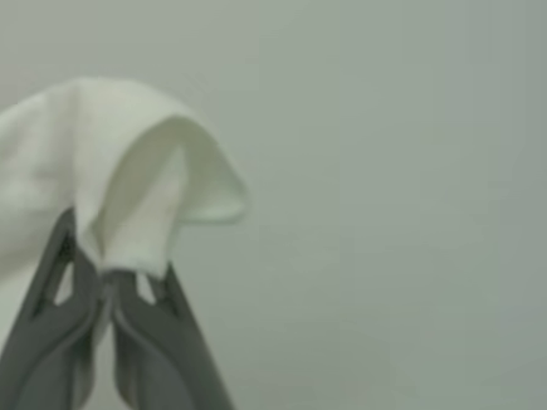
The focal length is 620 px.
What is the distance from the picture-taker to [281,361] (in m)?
0.289

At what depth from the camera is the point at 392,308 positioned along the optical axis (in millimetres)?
283

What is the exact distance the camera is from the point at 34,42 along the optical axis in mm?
205

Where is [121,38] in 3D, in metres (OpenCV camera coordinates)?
(-0.052, -0.059, 0.211)

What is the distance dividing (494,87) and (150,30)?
0.123m

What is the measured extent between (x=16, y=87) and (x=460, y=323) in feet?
0.686

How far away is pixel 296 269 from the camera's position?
26.7 centimetres

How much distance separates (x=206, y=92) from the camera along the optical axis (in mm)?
225

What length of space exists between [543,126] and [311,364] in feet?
0.435

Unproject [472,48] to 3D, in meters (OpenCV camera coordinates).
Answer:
(0.066, -0.054, 0.235)

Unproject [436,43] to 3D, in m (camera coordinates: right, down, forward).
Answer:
(0.054, -0.056, 0.232)

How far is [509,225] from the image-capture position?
0.271m

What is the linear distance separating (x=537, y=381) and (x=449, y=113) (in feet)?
0.460

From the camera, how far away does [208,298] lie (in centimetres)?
26.8

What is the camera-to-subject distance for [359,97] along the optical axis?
0.236 metres

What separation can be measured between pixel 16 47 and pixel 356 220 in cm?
14.7

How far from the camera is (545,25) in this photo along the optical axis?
0.235 meters
